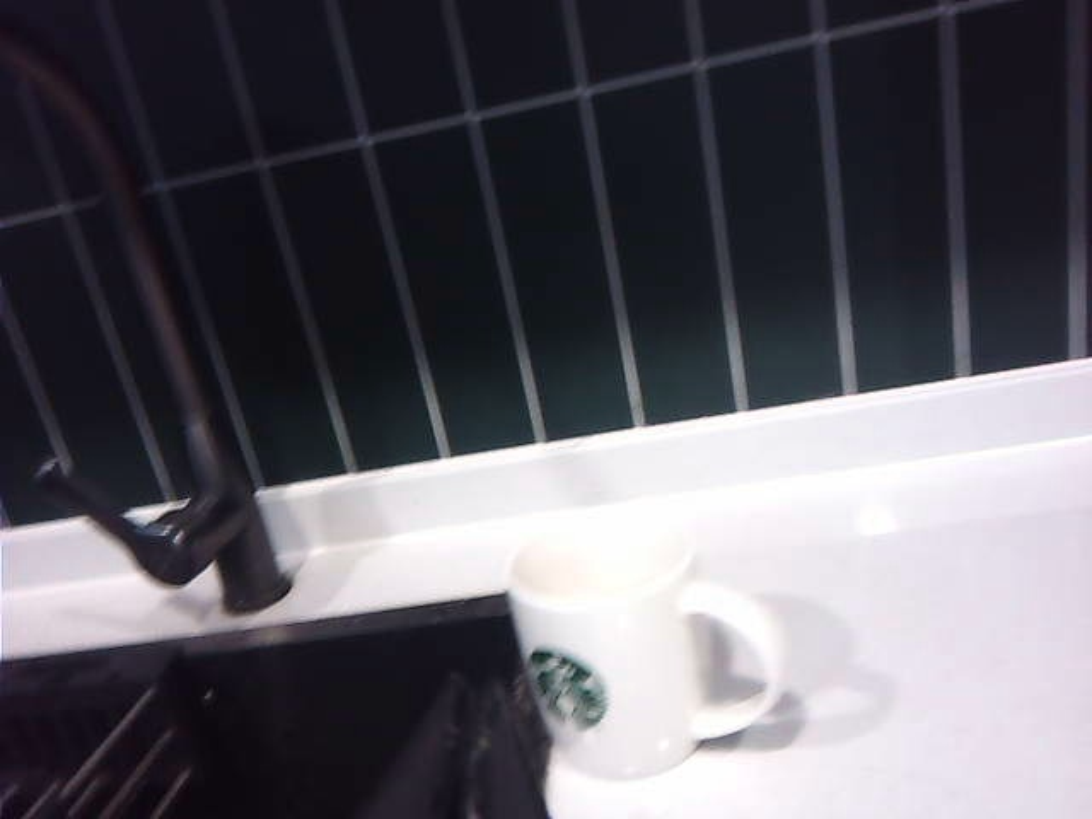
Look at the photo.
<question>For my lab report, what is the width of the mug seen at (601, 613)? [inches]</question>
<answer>4.2 in</answer>
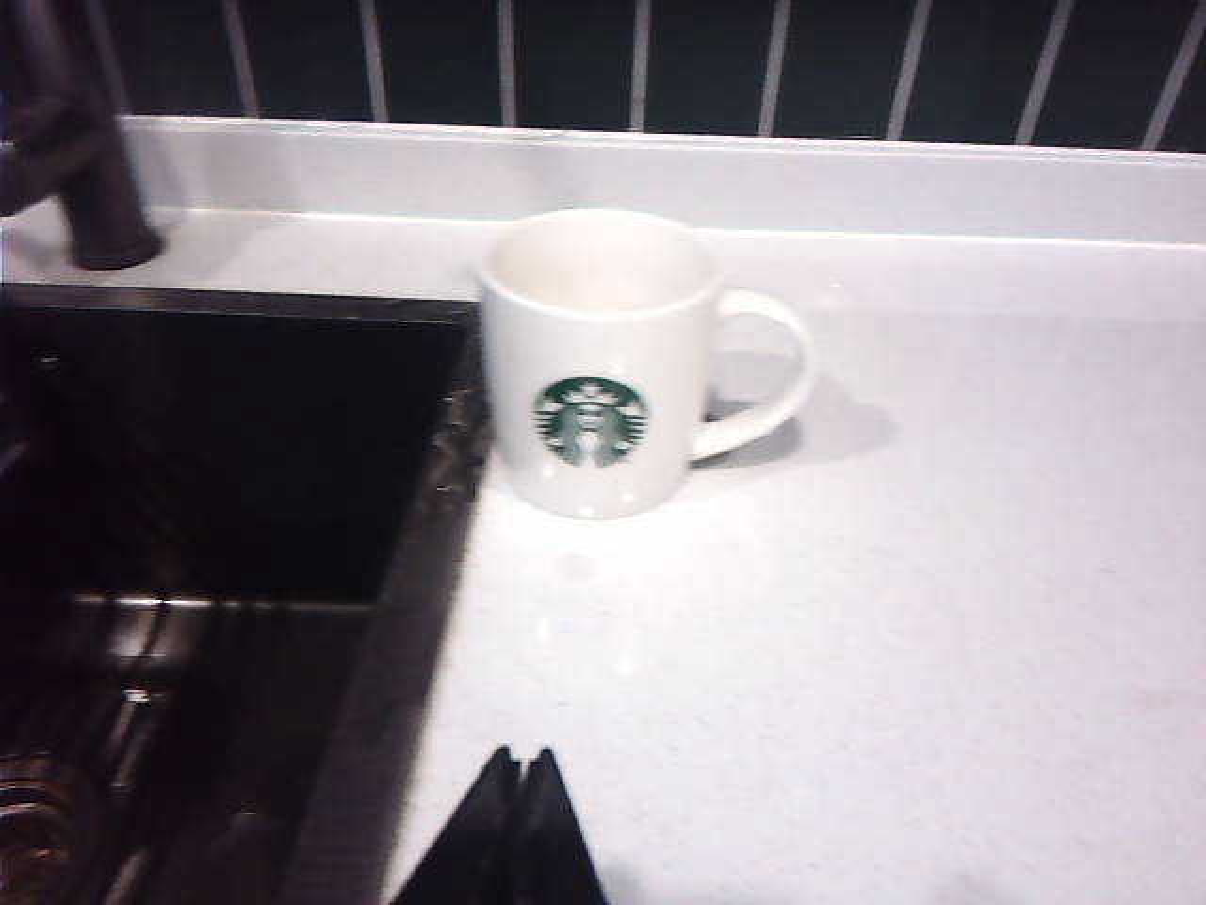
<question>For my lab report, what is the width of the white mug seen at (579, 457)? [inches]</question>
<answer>4.6 in</answer>
